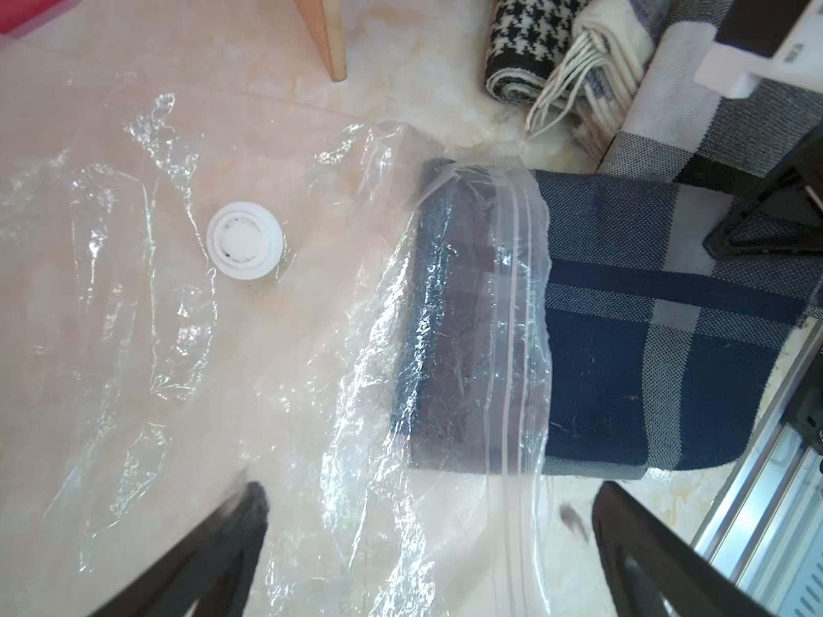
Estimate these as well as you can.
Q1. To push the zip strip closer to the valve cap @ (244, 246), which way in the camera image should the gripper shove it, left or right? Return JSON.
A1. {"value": "left"}

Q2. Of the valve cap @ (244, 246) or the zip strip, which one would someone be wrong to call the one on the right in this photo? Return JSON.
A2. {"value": "the valve cap"}

